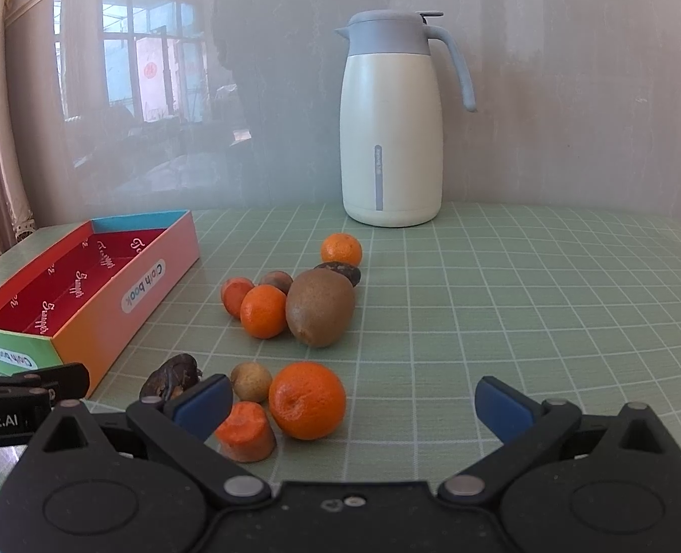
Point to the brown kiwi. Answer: <320, 307>
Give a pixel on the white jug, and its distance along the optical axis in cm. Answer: <391, 120>, 37.9 centimeters
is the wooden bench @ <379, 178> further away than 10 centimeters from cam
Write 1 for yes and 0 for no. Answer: This photo doesn't show any wooden bench.
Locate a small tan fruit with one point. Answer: <251, 381>
